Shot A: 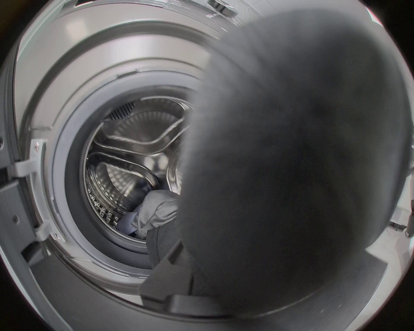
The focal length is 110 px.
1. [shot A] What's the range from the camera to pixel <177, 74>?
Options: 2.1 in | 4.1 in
4.1 in
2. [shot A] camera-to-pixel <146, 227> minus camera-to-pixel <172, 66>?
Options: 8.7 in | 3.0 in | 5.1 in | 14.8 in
5.1 in
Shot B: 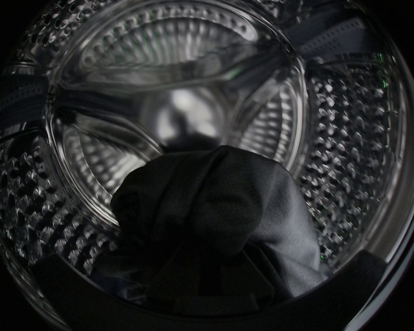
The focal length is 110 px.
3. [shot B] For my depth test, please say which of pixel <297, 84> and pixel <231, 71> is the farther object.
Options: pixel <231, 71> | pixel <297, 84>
pixel <297, 84>
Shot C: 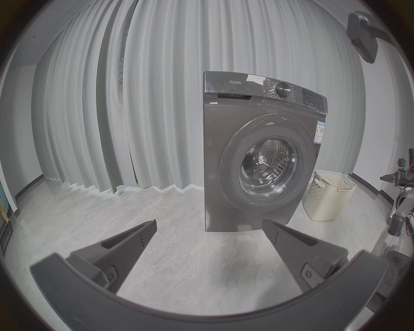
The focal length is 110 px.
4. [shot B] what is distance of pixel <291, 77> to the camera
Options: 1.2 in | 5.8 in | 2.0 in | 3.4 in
5.8 in
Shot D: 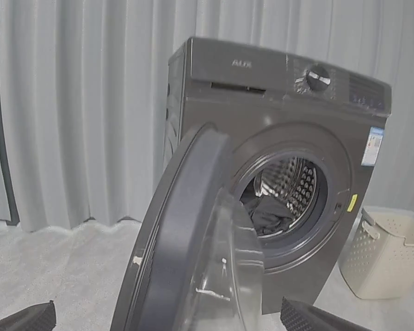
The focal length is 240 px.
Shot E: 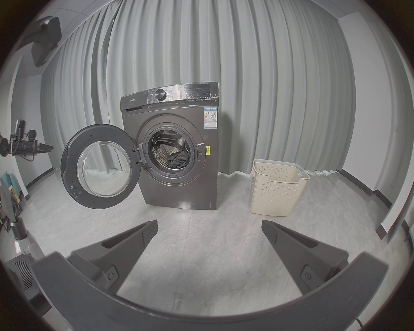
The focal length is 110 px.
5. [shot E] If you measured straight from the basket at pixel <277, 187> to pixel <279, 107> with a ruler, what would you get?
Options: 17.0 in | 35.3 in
35.3 in
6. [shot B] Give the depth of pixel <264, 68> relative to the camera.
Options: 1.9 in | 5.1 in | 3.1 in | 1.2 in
5.1 in
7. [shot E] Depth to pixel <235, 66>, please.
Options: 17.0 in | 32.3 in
32.3 in
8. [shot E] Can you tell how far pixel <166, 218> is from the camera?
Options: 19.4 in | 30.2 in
30.2 in
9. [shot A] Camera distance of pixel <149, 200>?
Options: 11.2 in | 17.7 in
11.2 in
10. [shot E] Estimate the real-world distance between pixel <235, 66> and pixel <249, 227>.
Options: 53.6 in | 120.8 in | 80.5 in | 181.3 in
53.6 in
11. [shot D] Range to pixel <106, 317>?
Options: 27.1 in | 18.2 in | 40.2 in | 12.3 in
27.1 in
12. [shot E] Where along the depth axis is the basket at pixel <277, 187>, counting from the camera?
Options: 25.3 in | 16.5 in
25.3 in
